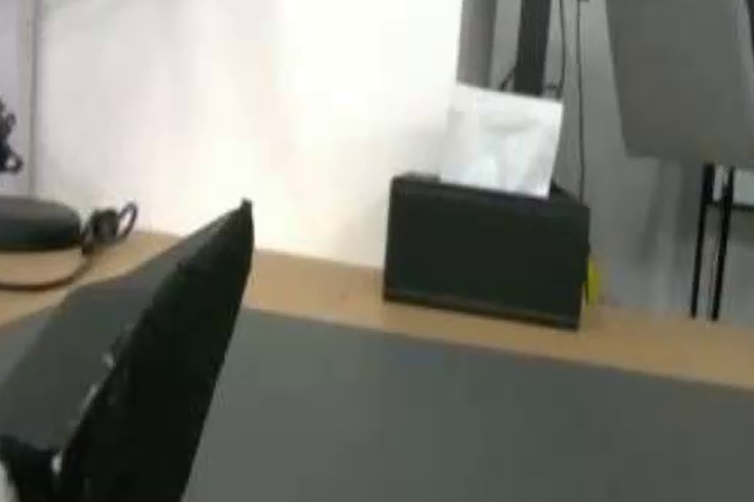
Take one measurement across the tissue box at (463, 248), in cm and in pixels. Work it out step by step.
True span ~ 19.5 cm
Endpoints: (388, 239), (587, 263)
Span in pixels = sqrt((587 - 388)**2 + (263 - 239)**2) = 200 px
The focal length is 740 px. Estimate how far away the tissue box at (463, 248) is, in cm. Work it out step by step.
Depth = focal length * true span / span in pixels = 740 * 19.5 / 200 = 72.2 cm
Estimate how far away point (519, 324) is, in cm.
71.4
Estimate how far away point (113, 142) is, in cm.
90.3
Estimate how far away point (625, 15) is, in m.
2.036
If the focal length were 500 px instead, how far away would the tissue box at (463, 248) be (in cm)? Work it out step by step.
Depth = focal length * true span / span in pixels = 500 * 19.5 / 200 = 48.8 cm
